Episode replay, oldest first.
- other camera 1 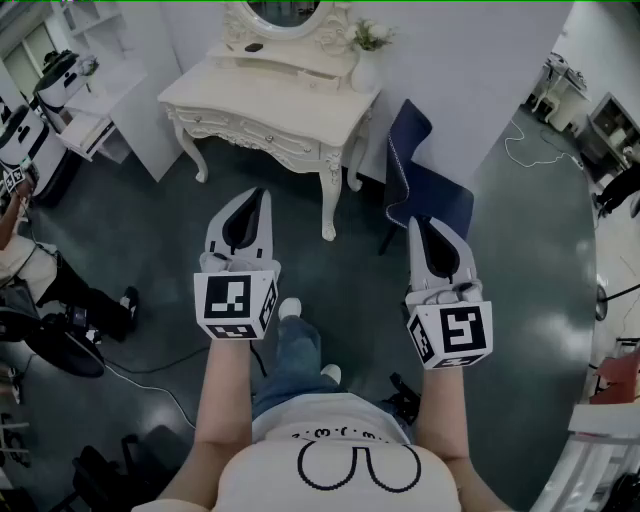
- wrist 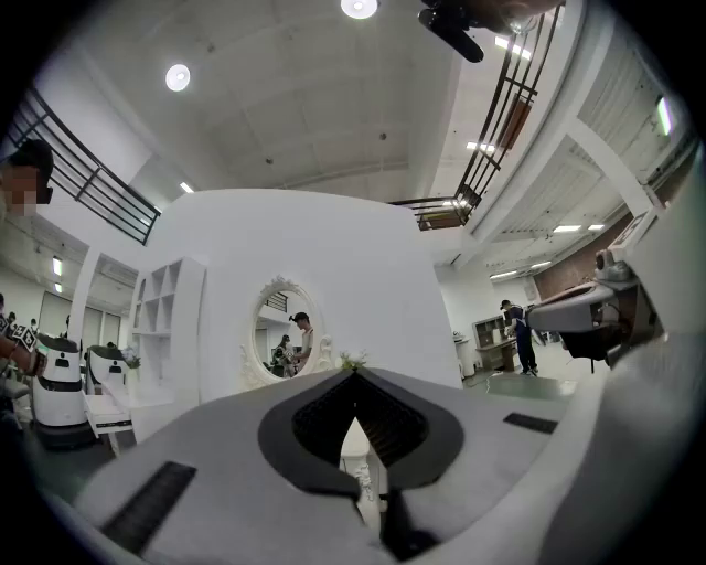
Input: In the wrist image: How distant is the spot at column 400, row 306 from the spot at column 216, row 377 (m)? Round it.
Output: 1.41 meters
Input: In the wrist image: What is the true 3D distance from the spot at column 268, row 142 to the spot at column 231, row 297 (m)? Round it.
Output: 4.44 meters
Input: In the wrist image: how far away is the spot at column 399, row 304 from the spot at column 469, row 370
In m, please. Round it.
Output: 3.99 meters
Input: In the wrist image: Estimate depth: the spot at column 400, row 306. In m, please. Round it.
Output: 1.01 meters
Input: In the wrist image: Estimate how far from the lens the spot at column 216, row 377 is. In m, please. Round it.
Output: 0.90 meters
